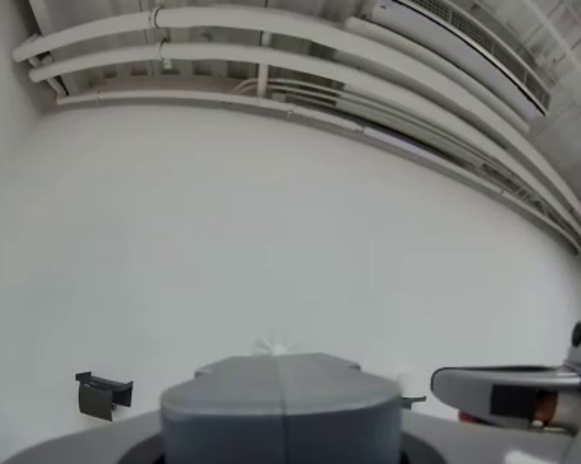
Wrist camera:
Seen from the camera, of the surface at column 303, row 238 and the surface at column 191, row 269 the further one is the surface at column 303, row 238.
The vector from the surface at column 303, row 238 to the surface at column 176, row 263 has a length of 517 millimetres.
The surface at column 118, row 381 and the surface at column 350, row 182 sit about 1323 millimetres from each other.
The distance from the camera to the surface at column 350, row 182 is 1174 millimetres.
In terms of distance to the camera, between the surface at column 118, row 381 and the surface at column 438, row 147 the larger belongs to the surface at column 438, row 147.
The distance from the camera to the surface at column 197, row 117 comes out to 1181 millimetres.
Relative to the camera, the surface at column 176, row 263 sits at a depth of 790 millimetres.
